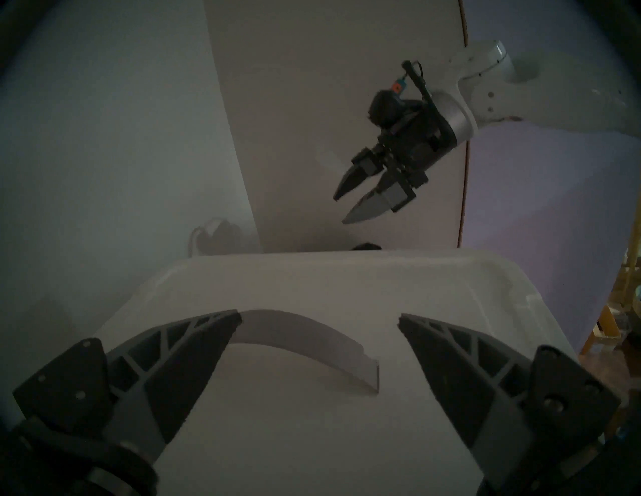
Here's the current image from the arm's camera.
<question>Does the camera see the surface at (509,212) at a greater distance than the surface at (106,260)? Return a boolean.</question>
<answer>True</answer>
<question>Is the surface at (309,233) further back in the scene than the surface at (490,236)? Return a boolean.</question>
<answer>True</answer>
<question>Now find how far the surface at (124,349) is from the surface at (509,212).</question>
<answer>Approx. 0.617 m</answer>
<question>What's the as-the-crow-flies distance from the surface at (200,21) to the surface at (490,236)?</question>
<answer>Approx. 0.802 m</answer>
<question>I'm wondering how far the surface at (275,105) is from the surface at (106,260).</question>
<answer>Approx. 0.447 m</answer>
<question>Give the depth of the surface at (124,349) relative to the camera.</question>
<answer>Approx. 0.064 m</answer>
<question>Camera distance of the surface at (200,21)?</question>
<answer>Approx. 0.435 m</answer>
<question>Depth estimate for the surface at (275,105), please.</question>
<answer>Approx. 0.513 m</answer>
